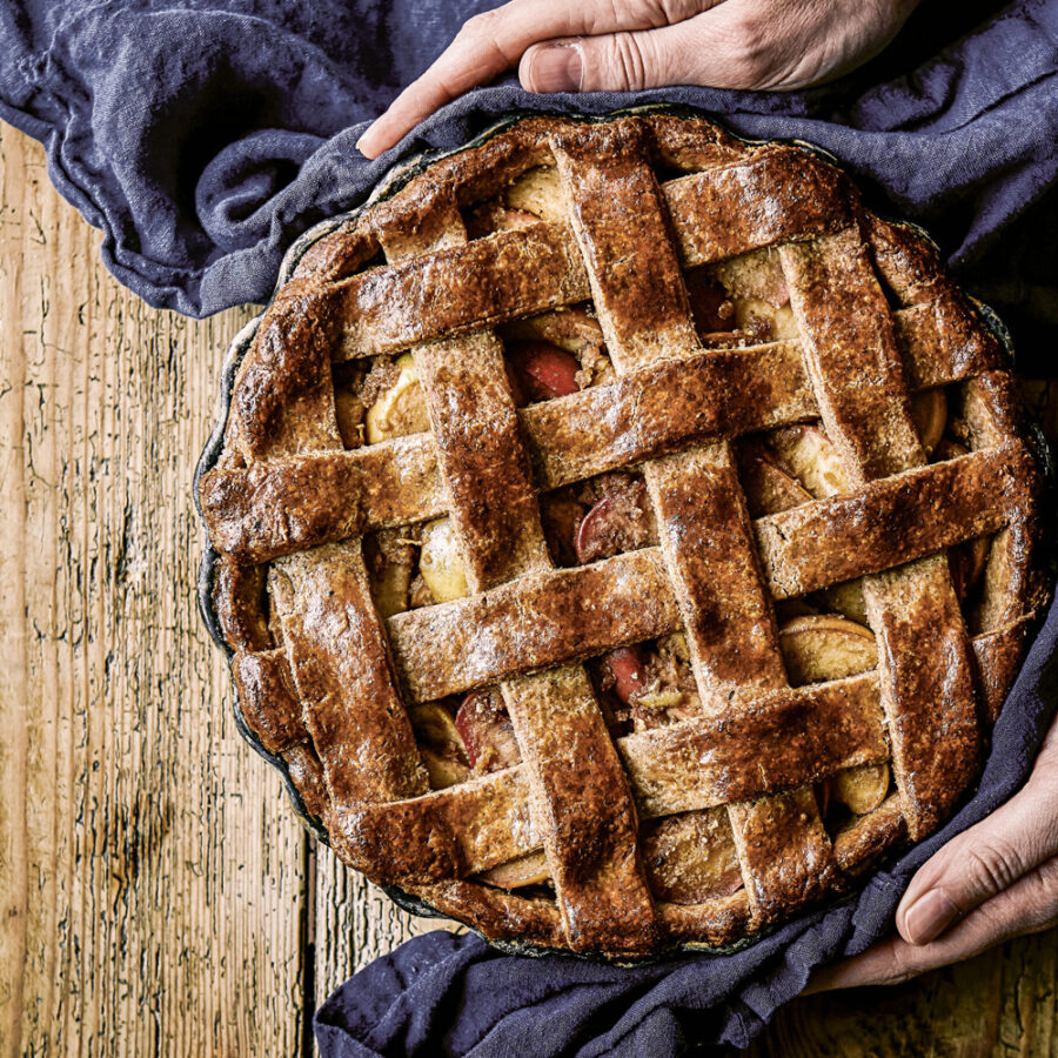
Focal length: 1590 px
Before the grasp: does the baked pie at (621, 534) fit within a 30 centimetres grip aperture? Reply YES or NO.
YES

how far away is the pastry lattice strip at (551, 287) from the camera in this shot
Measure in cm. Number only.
47.6

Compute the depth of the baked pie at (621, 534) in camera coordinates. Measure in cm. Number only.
48.1

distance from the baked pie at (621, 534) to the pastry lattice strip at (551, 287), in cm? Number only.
7.7

